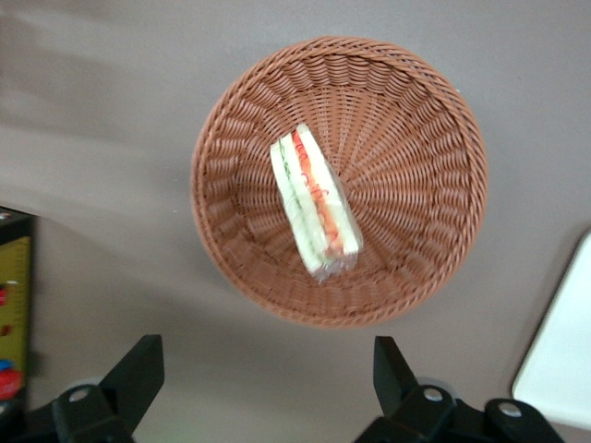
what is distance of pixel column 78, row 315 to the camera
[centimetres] 48.0 centimetres, roughly.
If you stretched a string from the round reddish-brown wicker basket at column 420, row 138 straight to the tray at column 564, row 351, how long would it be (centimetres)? About 32.9 centimetres.
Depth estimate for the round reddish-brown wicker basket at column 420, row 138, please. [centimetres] It's 37.4 centimetres away.
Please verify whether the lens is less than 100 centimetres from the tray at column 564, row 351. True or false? True
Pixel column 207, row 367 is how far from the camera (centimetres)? It's 48.9 centimetres away.
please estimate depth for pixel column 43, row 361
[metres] Close to 0.505 metres.
